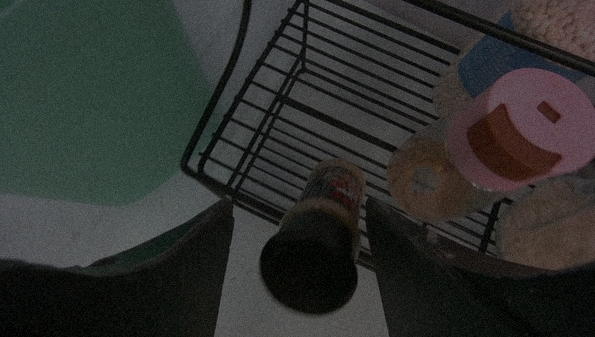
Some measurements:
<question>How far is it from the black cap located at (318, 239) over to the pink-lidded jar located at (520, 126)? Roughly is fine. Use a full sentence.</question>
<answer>A string stretched from the black cap located at (318, 239) to the pink-lidded jar located at (520, 126) would measure 0.09 meters.</answer>
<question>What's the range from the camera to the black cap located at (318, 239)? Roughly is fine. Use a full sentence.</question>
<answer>Looking through the camera, the black cap located at (318, 239) is about 0.12 meters away.</answer>
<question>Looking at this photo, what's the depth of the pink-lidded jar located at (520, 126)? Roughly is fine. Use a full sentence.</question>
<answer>The pink-lidded jar located at (520, 126) lies at roughly 0.12 meters from the camera.</answer>
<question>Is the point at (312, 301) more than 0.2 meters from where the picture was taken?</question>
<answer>No</answer>
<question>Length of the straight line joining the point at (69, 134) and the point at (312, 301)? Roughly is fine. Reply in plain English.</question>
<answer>Straight-line distance, the point at (69, 134) to the point at (312, 301): 0.18 meters.</answer>
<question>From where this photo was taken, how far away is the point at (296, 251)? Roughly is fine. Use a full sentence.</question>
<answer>The estimated depth of the point at (296, 251) from the camera is 0.12 meters.</answer>
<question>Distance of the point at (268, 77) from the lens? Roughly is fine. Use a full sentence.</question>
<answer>The z-distance from the camera to the point at (268, 77) is 0.40 meters.</answer>
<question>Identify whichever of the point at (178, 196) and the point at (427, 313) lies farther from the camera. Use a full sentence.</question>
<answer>Seen from the camera, of the point at (178, 196) and the point at (427, 313) the further one is the point at (178, 196).</answer>
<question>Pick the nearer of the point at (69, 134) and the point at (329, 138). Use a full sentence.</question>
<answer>Of the point at (69, 134) and the point at (329, 138), the one in front from the camera's view is the point at (69, 134).</answer>
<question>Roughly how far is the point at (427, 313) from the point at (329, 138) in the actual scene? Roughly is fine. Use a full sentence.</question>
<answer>Measured in 3D, the distance from the point at (427, 313) to the point at (329, 138) is 0.31 meters.</answer>
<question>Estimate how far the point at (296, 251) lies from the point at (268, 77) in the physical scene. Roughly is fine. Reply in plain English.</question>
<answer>Straight-line distance, the point at (268, 77) to the point at (296, 251): 0.32 meters.</answer>
